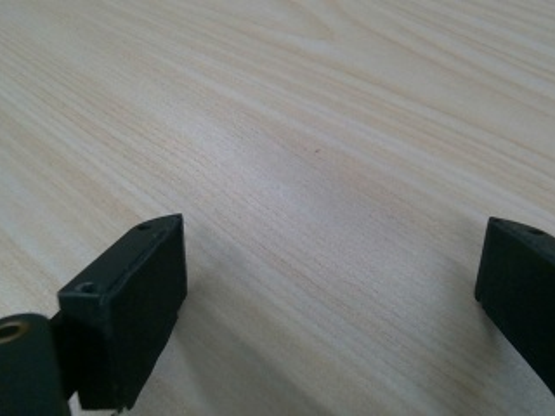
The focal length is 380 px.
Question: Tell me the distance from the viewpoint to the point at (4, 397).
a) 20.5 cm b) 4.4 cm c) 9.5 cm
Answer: b) 4.4 cm

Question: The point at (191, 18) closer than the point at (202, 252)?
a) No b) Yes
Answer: a) No

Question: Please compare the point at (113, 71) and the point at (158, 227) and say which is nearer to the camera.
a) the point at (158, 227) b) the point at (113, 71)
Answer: a) the point at (158, 227)

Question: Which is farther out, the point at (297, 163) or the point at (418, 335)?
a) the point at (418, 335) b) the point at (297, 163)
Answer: b) the point at (297, 163)

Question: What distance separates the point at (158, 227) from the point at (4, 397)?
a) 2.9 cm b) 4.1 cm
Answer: b) 4.1 cm

